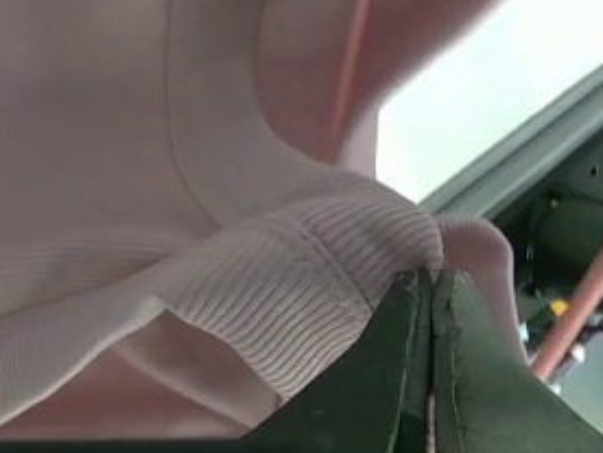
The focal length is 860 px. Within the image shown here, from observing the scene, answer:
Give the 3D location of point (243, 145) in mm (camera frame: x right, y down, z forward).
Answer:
(-16, -24, 251)

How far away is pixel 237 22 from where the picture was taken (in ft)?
0.805

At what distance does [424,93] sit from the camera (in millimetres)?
409

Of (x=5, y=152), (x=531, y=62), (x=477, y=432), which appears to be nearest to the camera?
(x=477, y=432)

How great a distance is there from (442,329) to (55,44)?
6.89 inches

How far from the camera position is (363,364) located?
0.323ft

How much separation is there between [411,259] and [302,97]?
112mm

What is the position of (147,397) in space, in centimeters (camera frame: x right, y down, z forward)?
(-4.4, 5.0, 26.3)

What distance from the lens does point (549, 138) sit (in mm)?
482

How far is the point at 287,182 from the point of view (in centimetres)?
23.2

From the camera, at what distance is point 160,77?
25.9 centimetres

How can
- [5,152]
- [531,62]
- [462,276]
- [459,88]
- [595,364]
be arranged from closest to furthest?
[462,276], [5,152], [459,88], [531,62], [595,364]

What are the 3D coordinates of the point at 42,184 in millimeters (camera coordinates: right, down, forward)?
(-74, -12, 258)

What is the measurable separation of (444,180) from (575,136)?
0.367 ft

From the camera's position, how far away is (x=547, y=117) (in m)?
0.481

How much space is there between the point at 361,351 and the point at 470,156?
1.163ft

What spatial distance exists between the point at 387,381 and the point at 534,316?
42.7 cm

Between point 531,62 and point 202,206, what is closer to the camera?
point 202,206

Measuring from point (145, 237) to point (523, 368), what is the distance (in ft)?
0.611

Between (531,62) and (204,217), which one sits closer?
(204,217)

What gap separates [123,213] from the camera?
0.267 m

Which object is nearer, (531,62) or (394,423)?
(394,423)

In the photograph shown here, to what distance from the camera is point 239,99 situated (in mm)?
253
